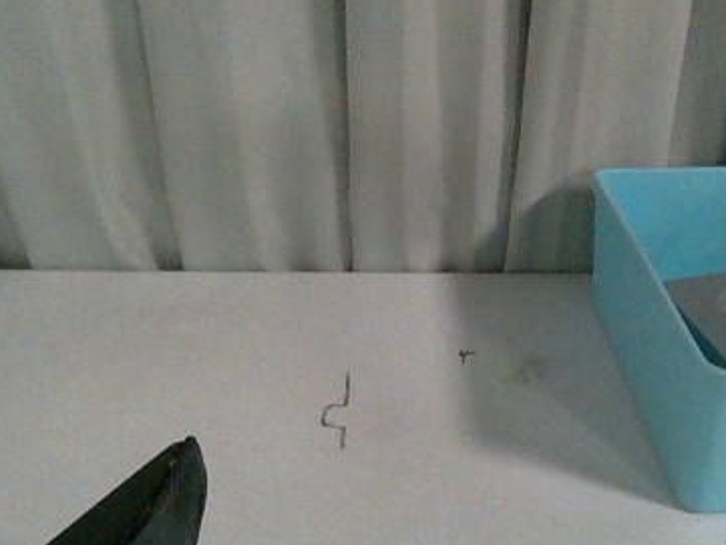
further back: the spot at column 475, row 324 or the spot at column 489, row 541: spot at column 475, row 324
the spot at column 690, row 527 depth (inches): 16
the spot at column 93, row 262 depth (from camera) (inches): 26
the spot at column 270, row 459 depth (inches): 19
the spot at column 417, row 415 distance from viewpoint (inches): 20
